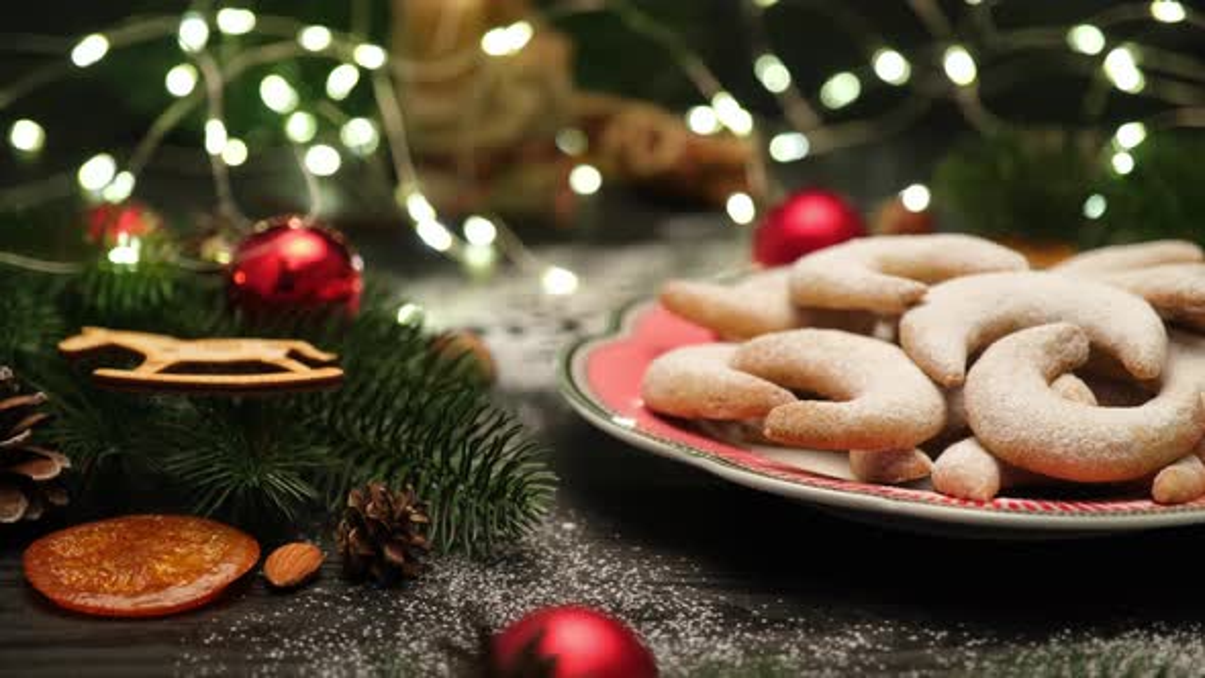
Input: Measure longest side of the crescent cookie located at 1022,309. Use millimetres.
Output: 64
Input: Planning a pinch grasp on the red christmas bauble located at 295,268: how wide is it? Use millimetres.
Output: 36
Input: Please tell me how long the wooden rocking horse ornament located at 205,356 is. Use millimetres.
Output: 71
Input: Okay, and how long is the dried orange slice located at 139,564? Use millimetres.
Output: 55
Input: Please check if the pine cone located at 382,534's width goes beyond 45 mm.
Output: No
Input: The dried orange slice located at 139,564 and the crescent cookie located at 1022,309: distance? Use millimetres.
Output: 223
